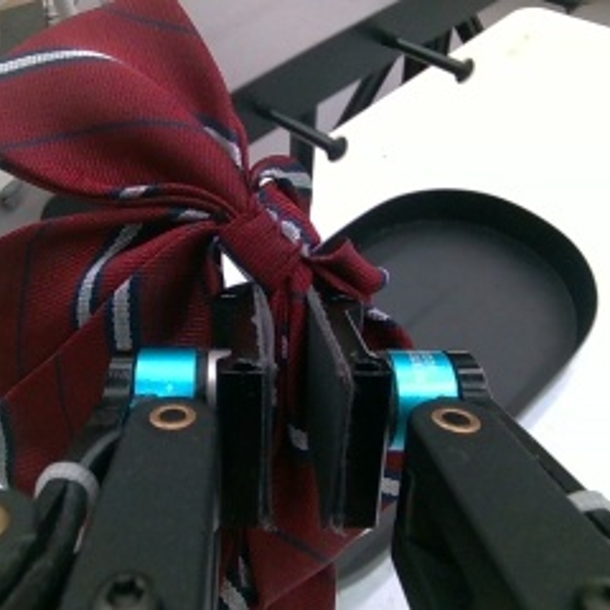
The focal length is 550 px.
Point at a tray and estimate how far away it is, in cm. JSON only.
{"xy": [568, 316], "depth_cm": 33.6}
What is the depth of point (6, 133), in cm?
9.3
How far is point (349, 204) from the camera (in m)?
0.43
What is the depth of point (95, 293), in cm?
10.0
